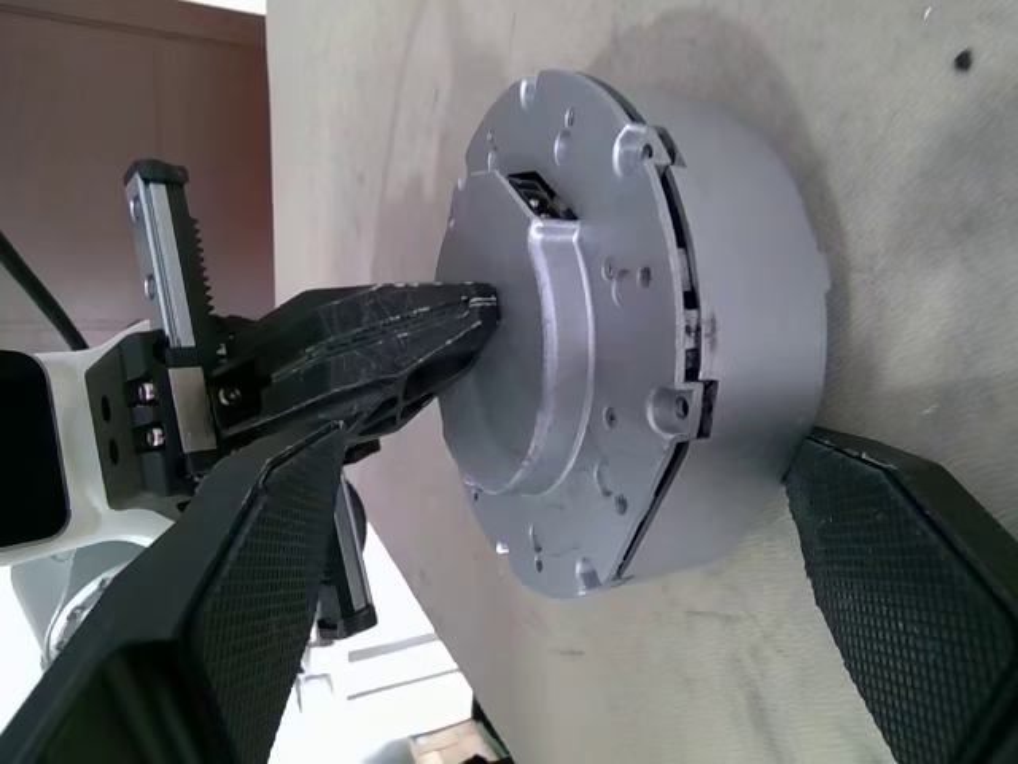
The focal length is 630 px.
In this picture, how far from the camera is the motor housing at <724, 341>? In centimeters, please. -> 8 centimetres
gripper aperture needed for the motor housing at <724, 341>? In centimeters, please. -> 5 centimetres
